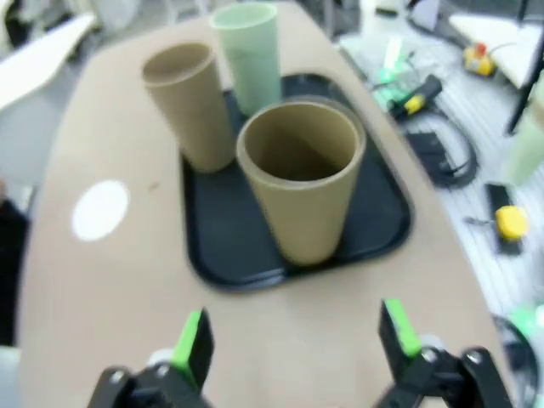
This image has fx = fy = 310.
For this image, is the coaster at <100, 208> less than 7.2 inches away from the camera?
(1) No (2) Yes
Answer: 1
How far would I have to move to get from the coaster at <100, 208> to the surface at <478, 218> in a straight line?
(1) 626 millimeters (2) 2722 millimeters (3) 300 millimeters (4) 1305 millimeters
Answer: 1
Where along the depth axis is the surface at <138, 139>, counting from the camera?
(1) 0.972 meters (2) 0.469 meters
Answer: 2
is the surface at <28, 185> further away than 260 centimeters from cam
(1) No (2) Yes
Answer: 1
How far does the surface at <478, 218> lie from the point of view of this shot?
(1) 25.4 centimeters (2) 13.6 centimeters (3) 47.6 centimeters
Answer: 3
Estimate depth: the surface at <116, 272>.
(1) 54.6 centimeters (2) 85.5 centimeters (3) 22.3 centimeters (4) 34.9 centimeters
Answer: 4
